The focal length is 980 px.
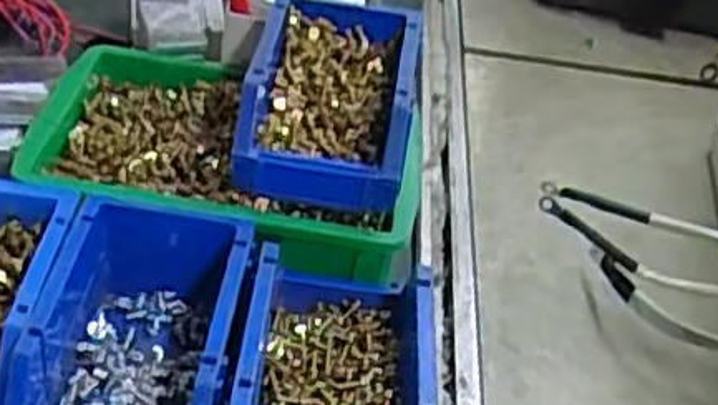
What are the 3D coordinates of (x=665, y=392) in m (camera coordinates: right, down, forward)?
(0.203, 0.126, 0.656)

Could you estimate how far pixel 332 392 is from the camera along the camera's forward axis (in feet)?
1.74

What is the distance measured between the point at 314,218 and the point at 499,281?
0.19 m

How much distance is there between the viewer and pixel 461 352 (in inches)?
25.60

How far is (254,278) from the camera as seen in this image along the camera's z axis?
0.54 metres

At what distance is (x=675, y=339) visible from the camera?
2.185ft

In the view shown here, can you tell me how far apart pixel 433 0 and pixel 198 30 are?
475 millimetres

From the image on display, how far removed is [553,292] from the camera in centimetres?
73.1

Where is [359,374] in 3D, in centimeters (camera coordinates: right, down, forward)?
(0.0, 9.5, 54.3)

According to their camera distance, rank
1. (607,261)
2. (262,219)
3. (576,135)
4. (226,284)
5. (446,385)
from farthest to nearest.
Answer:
(576,135), (607,261), (446,385), (262,219), (226,284)

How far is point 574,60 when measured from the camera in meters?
1.06

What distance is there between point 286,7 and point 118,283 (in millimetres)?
218

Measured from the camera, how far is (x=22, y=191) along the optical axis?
564mm

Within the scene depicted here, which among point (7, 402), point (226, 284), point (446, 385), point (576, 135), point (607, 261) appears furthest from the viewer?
point (576, 135)

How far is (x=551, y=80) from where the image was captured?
102.7 centimetres

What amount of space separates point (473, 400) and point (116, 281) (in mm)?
235

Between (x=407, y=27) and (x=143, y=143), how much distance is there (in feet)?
0.64

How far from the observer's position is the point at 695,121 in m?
0.96

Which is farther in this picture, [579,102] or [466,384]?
[579,102]

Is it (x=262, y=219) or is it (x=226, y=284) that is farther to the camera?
(x=262, y=219)

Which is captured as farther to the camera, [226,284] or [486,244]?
[486,244]

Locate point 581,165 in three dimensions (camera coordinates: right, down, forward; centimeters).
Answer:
(20.0, -3.3, 90.1)

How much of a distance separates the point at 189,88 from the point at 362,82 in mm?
127
